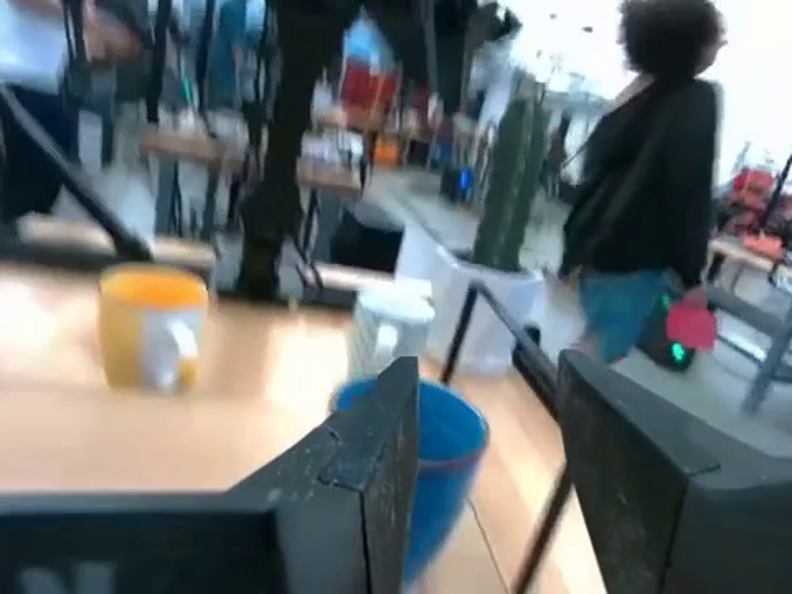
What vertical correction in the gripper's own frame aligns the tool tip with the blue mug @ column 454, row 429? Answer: down by 13.3 cm
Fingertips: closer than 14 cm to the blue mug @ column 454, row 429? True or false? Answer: false
